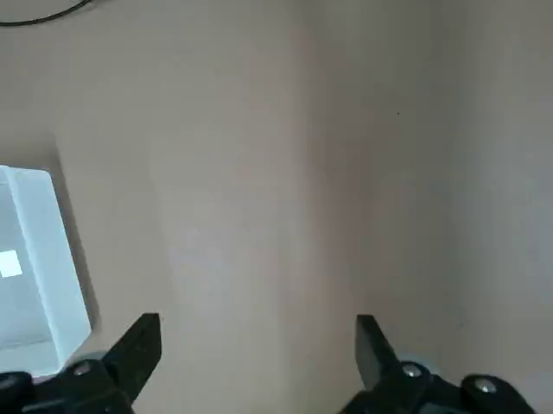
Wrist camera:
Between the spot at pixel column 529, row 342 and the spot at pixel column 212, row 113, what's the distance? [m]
Around 0.705 m.

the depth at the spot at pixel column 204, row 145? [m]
Around 0.564 m.

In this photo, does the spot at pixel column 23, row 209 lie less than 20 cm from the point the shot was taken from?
No.

